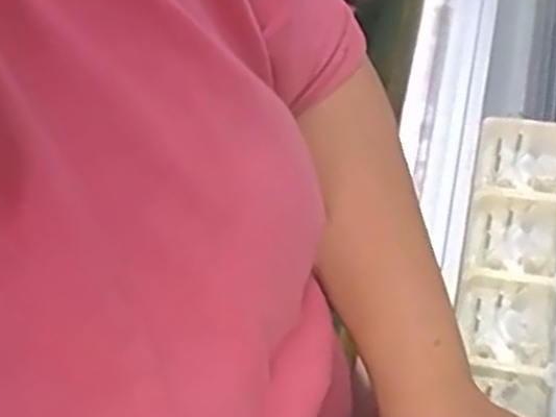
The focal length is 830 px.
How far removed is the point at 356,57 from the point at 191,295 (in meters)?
0.195

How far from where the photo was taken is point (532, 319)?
0.452m

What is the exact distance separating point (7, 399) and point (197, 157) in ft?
0.326

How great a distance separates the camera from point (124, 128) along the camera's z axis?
0.258m

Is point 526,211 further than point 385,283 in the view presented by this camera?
Yes

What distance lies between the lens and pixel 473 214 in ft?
1.552

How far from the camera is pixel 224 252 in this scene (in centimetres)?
29.1

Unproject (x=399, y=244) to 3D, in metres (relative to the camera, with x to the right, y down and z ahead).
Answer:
(0.057, 0.017, 0.399)

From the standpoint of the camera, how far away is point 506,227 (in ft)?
1.547

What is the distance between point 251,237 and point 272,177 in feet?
0.081

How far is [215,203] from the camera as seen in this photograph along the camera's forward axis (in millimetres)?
286

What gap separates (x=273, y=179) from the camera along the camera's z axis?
31.1 centimetres

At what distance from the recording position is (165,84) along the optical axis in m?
0.265

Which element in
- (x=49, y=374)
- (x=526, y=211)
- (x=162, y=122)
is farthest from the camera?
(x=526, y=211)

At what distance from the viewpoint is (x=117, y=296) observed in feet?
0.842

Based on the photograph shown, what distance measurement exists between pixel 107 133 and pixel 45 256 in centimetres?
4.3

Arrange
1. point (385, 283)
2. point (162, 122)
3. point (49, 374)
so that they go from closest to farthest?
1. point (49, 374)
2. point (162, 122)
3. point (385, 283)

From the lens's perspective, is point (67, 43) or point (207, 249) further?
point (207, 249)

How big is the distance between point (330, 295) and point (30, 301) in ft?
0.634

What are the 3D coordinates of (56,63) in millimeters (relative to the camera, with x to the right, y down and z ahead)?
(-64, -42, 240)

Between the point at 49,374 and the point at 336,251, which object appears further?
the point at 336,251

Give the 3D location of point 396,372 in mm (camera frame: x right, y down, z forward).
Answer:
(54, 74, 378)

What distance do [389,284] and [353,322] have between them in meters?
0.025
